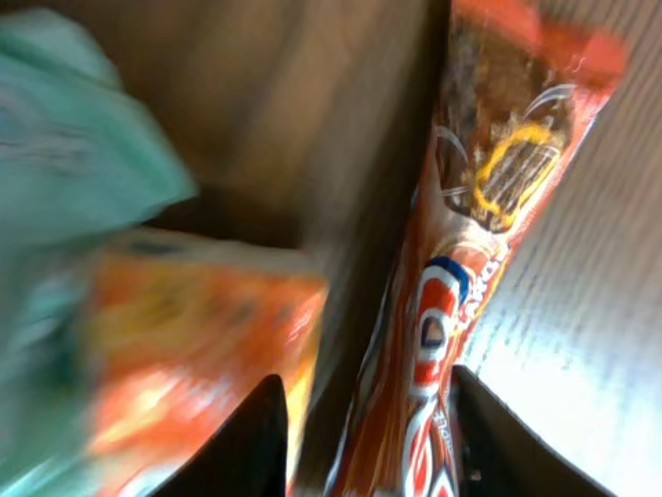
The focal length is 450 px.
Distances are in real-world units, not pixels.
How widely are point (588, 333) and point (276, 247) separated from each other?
10.9cm

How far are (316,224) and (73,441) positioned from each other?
77mm

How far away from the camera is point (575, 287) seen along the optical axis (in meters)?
0.144

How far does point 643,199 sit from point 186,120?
14.3 cm

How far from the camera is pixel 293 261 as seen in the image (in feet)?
0.360

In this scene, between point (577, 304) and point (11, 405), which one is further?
point (577, 304)

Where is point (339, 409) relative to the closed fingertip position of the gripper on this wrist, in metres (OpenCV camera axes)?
(-0.002, 0.016, 0.046)

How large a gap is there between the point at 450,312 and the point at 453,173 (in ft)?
0.115

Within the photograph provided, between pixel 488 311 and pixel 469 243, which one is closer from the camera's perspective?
pixel 469 243

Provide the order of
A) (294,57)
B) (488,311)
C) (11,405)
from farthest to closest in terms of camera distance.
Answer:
(488,311)
(294,57)
(11,405)

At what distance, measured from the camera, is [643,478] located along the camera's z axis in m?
0.164

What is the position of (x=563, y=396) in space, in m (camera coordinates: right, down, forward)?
(0.081, 0.052, 0.151)

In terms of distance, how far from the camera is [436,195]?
0.375 ft

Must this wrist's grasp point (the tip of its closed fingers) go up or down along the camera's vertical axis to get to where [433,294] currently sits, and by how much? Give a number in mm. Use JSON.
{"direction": "up", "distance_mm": 23}

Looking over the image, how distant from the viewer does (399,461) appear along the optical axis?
4.40 inches

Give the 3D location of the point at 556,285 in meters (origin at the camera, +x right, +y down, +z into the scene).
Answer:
(0.074, 0.012, 0.143)

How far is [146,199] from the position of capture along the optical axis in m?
0.104

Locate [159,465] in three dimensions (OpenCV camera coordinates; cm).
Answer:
(-3.9, 5.0, 10.4)

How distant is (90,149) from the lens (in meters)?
0.097

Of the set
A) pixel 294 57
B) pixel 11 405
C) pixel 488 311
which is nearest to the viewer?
pixel 11 405

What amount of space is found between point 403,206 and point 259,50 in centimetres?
5.8

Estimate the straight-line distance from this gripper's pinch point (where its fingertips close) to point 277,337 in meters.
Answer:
0.024

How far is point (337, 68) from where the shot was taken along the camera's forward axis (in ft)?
0.396

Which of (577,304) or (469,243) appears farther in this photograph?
(577,304)

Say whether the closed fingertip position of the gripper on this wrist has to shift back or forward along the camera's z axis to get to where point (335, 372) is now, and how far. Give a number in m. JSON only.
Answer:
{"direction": "forward", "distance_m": 0.044}

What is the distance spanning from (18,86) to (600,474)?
21.1 cm

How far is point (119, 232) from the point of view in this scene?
100 millimetres
